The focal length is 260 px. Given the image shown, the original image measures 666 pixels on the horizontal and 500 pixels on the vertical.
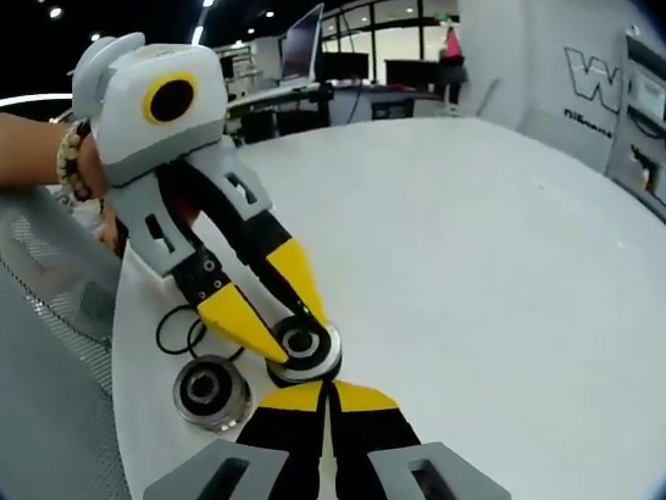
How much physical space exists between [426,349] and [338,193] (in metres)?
0.209

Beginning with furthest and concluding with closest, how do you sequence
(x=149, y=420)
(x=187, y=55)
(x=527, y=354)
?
(x=527, y=354), (x=149, y=420), (x=187, y=55)

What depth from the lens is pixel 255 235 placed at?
12.9 cm

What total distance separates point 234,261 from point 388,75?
3.526 m

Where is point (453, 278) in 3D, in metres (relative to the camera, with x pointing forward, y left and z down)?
(0.184, -0.093, 0.022)

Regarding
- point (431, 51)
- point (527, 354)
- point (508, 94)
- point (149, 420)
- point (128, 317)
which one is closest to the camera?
point (149, 420)

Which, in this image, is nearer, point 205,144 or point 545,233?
point 205,144

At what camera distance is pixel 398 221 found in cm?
24.9

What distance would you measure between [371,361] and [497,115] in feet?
6.217

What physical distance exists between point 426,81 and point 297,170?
8.573 feet

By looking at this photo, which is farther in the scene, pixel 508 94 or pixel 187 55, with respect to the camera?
pixel 508 94

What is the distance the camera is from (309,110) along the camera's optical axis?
2.433 meters

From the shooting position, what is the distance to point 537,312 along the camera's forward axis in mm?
148

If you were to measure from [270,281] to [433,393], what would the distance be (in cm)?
11.0

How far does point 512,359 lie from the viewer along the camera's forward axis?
124 mm

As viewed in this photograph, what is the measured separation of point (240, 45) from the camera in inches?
147.35

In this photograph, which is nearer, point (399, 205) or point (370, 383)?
point (370, 383)

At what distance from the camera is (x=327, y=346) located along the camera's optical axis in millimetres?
126

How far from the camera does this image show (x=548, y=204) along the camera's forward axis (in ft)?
0.920

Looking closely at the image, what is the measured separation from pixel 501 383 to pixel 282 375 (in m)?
0.126

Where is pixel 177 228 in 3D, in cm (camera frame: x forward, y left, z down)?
(11.0, 7.6, -1.1)

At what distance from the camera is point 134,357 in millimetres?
134

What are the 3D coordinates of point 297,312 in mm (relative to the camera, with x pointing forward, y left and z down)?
(137, 20, 34)
